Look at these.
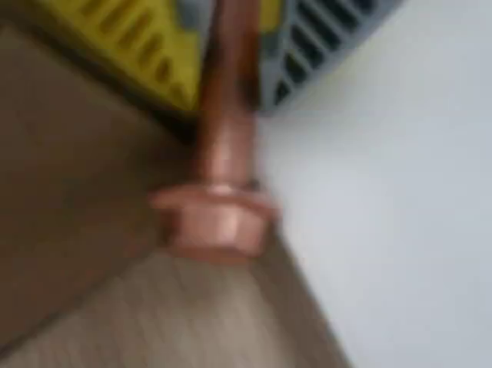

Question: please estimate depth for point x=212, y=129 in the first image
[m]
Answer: approximately 0.087 meters

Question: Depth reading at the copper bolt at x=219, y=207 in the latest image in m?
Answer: approximately 0.080 meters

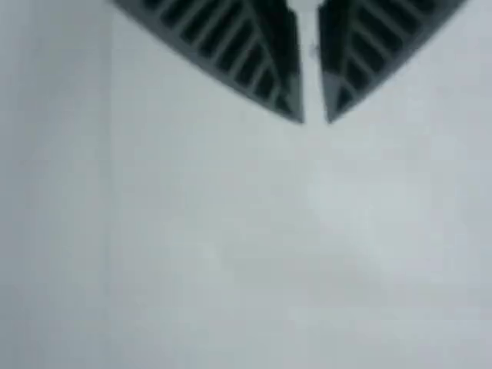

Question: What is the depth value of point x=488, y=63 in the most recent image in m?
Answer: approximately 0.251 meters

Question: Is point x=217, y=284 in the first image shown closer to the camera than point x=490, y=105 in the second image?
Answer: yep

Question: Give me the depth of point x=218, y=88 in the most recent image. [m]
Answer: approximately 0.277 meters

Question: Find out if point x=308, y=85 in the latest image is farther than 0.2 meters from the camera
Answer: yep

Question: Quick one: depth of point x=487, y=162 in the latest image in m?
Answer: approximately 0.257 meters

